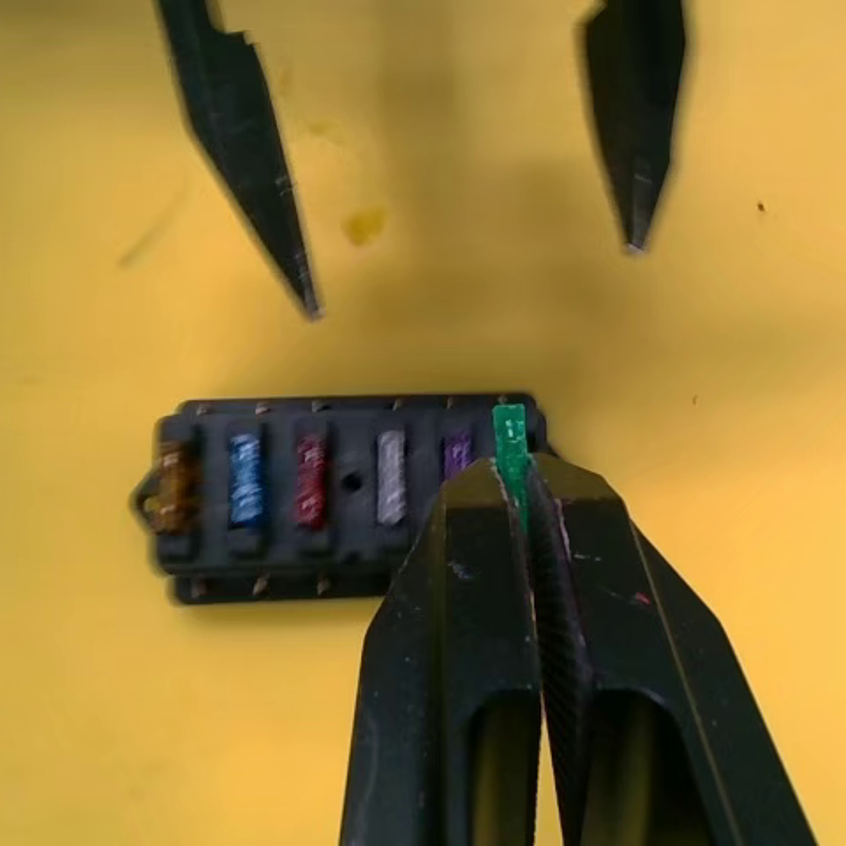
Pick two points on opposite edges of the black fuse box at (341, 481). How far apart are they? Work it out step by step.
Actual size ≈ 4.7 cm
Edge pixels: (339, 398), (345, 597)
Apparent size = √((345 - 339)² + (597 - 398)²) = 199 px
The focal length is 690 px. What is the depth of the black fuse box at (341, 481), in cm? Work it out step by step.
Distance from the camera = focal length · actual size / apparent size = 690 · 4.7 / 199 = 16.3 cm
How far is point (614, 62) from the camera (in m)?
0.143
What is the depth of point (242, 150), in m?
0.128
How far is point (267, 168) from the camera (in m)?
0.130
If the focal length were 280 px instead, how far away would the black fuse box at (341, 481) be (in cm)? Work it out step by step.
Distance from the camera = focal length · actual size / apparent size = 280 · 4.7 / 199 = 6.6 cm
